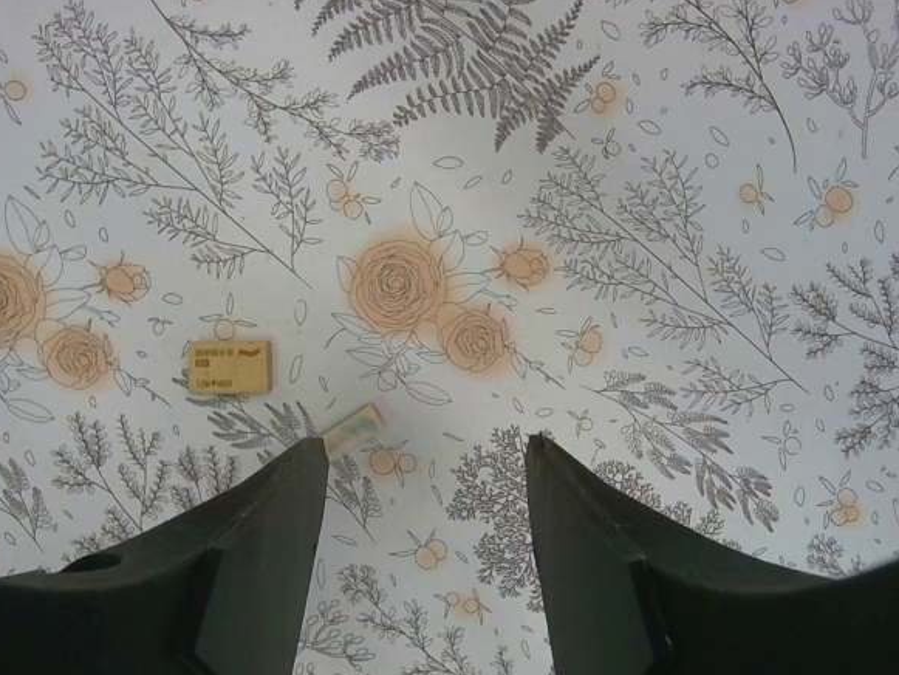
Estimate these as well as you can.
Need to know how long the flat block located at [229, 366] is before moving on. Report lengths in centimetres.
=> 3.4
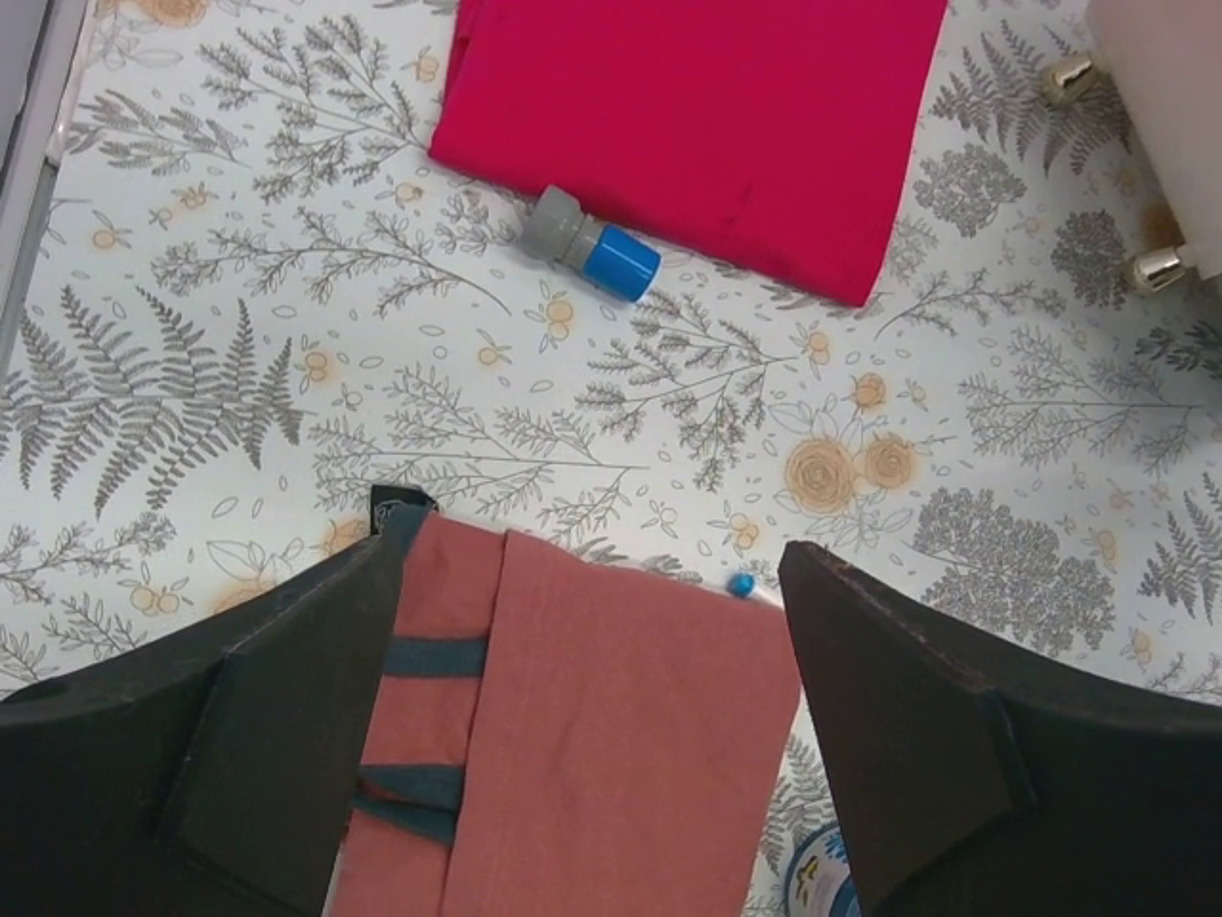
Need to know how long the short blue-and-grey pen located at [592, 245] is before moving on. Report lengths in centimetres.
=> 6.4
